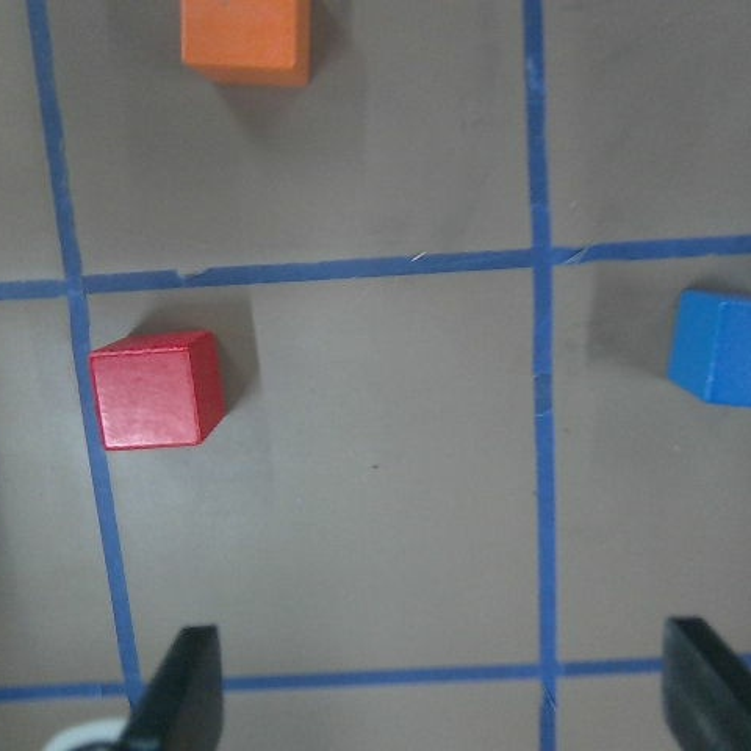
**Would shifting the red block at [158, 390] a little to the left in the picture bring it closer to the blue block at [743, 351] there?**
No

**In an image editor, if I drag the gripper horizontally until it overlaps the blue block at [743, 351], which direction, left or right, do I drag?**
Right

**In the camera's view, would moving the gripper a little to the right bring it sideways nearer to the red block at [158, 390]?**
No

